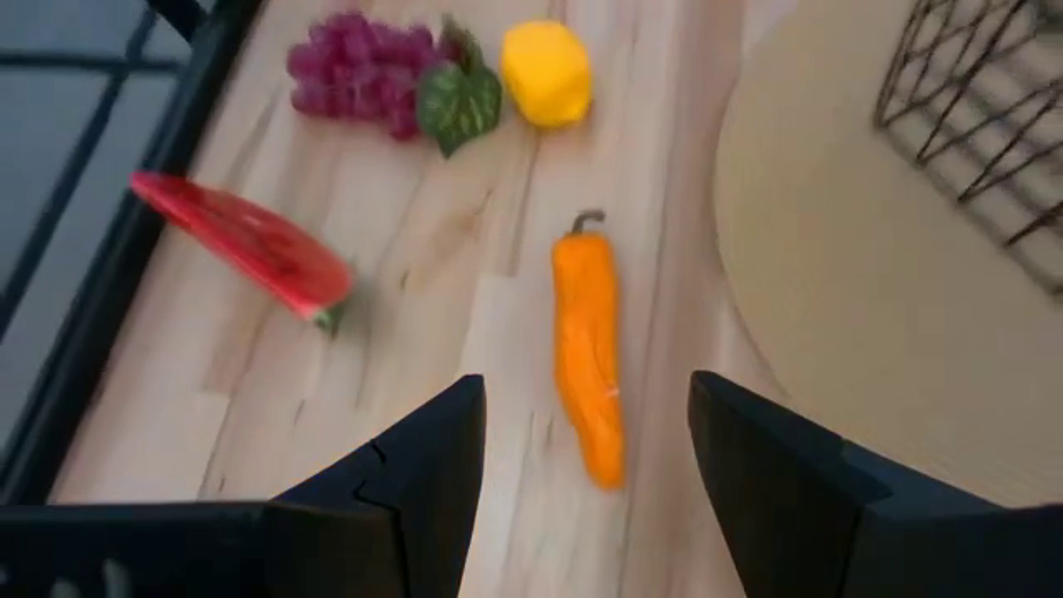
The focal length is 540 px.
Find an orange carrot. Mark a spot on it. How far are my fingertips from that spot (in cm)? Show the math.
Where the fingertips would meet: at (586, 398), depth ≈ 11.0 cm
Orange carrot: at (590, 351), depth ≈ 25.6 cm
Forward = object depth - fingertip depth = 25.6 - 11.0 = 14.6 cm
Right of the fingertips ≈ 1.5 cm
Down from the fingertips ≈ 0.3 cm
Total distance = √(forward² + right² + down²) = √(14.6² + 1.5² + 0.3²) = 14.7 cm
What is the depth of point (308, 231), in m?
0.338
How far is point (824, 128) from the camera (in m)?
0.297
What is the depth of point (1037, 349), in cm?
24.2
